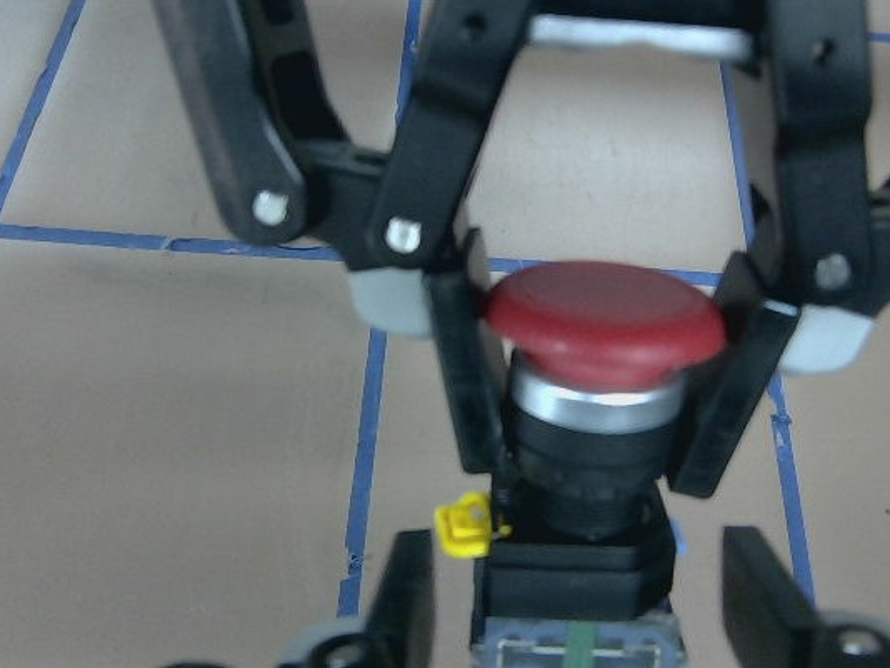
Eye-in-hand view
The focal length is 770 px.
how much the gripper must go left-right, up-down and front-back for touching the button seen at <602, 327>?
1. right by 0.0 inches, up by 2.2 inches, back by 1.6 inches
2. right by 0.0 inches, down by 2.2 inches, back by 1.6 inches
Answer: 1.
